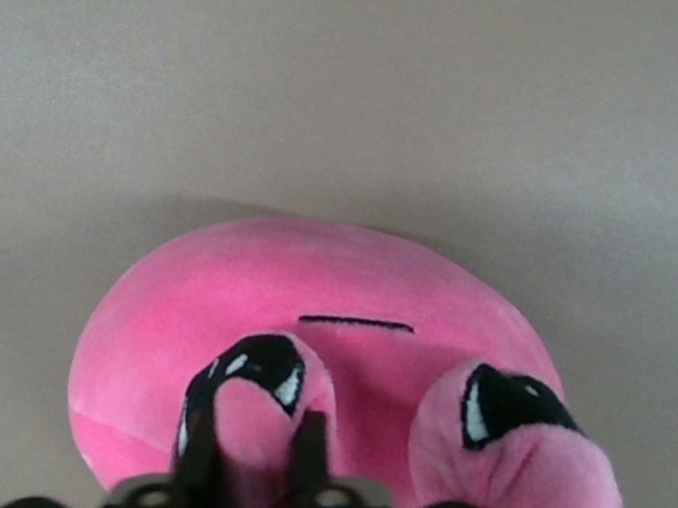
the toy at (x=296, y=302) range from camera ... 8.0 inches
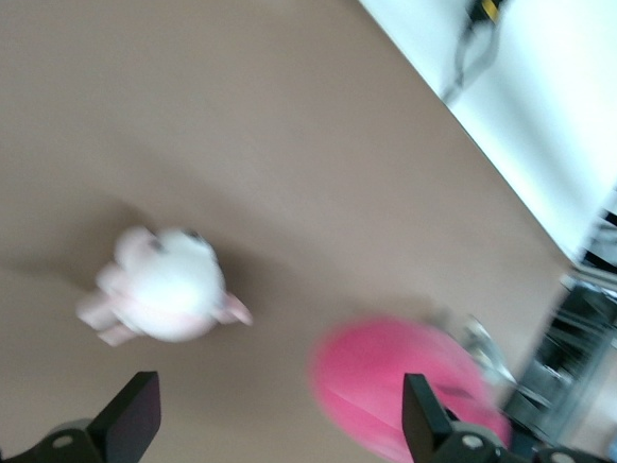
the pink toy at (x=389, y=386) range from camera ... 10.0 inches
